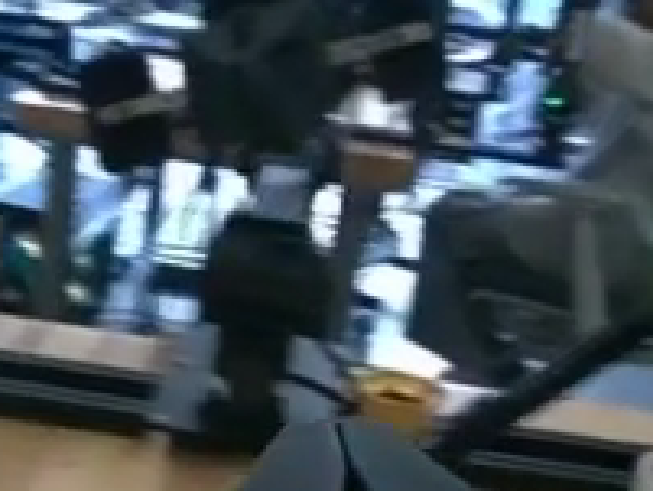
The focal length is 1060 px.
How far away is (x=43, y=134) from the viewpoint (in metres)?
1.94

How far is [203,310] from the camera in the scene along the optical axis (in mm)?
723

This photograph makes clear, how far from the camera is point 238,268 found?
702 millimetres

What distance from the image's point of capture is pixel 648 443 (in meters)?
0.84

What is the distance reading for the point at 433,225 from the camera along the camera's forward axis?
260.1 cm

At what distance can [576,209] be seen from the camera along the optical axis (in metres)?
2.19

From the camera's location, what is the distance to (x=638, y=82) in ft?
6.74

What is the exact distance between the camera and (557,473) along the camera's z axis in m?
0.76

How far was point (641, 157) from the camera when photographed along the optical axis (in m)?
2.12

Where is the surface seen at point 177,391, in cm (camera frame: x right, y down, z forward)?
(-10.9, 10.6, 75.1)
